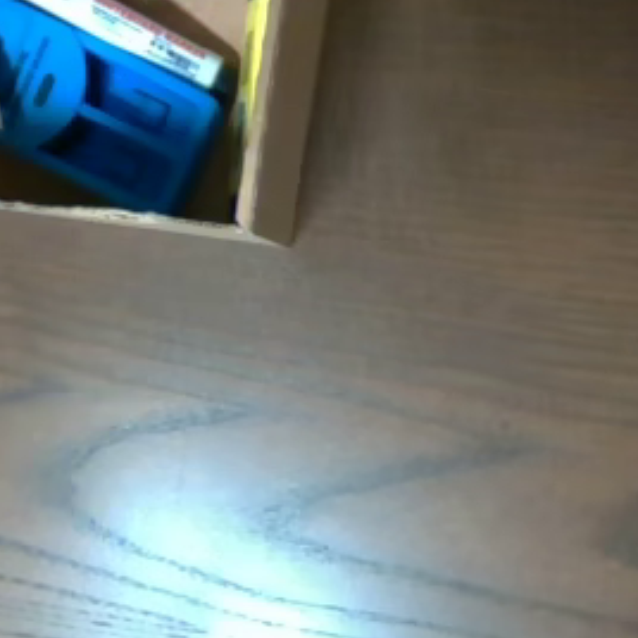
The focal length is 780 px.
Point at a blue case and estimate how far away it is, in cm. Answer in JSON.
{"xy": [117, 124], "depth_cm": 29.0}
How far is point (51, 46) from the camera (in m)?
0.284
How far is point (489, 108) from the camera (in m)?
0.298
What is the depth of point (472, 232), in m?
0.304
